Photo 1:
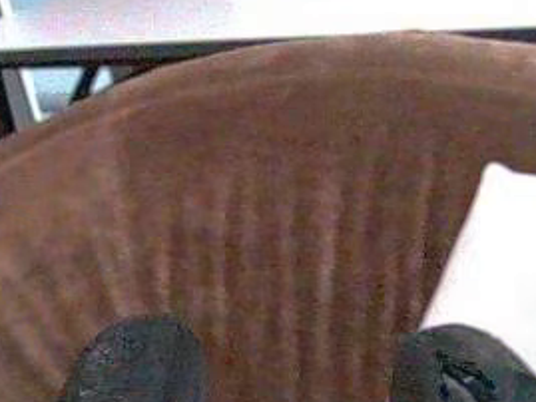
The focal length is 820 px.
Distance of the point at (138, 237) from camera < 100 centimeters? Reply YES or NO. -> YES
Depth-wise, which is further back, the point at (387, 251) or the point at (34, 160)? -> The point at (34, 160)
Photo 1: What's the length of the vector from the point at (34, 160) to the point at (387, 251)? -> Approx. 34.5 centimeters
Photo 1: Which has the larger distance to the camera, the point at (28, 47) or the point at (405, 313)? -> The point at (28, 47)
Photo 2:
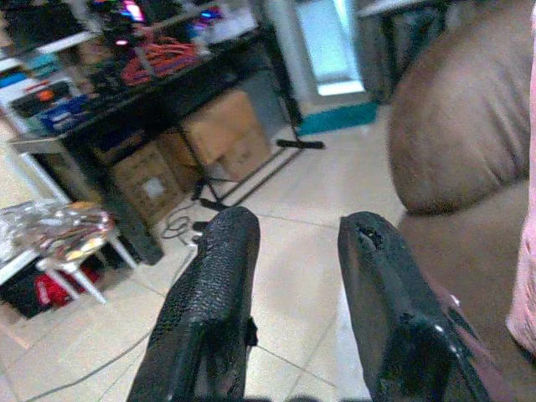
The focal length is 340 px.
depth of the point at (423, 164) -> Approx. 67.9 centimeters
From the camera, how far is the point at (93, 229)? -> Approx. 143.8 centimeters
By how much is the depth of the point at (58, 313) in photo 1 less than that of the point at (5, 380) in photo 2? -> 60.9 centimeters
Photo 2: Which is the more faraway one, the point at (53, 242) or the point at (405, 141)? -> The point at (53, 242)
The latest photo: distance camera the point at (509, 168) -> Approx. 72.3 centimeters
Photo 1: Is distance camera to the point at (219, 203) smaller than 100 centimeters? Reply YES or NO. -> YES
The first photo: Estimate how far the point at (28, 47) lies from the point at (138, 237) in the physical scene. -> Approx. 38.0 centimeters
